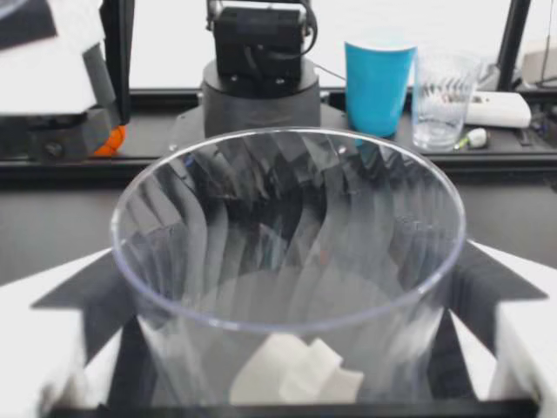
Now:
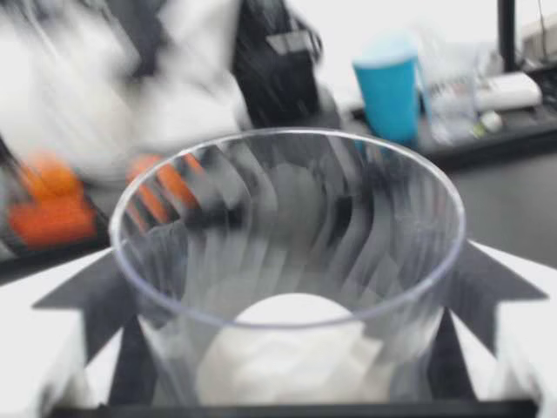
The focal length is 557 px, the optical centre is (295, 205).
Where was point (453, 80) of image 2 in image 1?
[449, 85]
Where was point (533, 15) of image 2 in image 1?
[541, 31]
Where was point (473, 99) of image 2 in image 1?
[465, 111]
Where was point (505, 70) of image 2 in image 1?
[499, 87]
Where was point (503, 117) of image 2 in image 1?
[488, 134]
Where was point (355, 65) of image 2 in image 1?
[347, 48]
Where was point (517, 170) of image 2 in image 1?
[497, 197]
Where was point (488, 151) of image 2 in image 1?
[470, 170]
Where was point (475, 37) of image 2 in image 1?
[475, 42]
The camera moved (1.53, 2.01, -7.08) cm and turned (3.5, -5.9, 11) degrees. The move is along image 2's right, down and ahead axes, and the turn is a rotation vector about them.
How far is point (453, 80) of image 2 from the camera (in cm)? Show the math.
Same point in image 1: (449, 85)
Lens distortion: small
With the camera's turn undone = (449, 85) rotated by (-3.5, 5.9, -11) degrees = (487, 84)
Shift in x = 487 - 453 = 34 px
Pixels from centre = 487 - 295 = 192 px
Depth = (focal length · move right - pixels from centre · move ahead) / shift = (557 · 1.53 - 192 · (-7.08)) / 34 = (852.21 - (-1359.36)) / 34 = 2211.57 / 34 = 65.0 cm
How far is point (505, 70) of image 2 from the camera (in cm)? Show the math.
Same point in image 1: (499, 87)
Lens distortion: small
With the camera's turn undone = (499, 87) rotated by (-3.5, 5.9, -11) degrees = (539, 75)
Shift in x = 539 - 505 = 34 px
Pixels from centre = 539 - 295 = 244 px
Depth = (focal length · move right - pixels from centre · move ahead) / shift = (557 · 1.53 - 244 · (-7.08)) / 34 = (852.21 - (-1727.52)) / 34 = 2579.73 / 34 = 75.9 cm
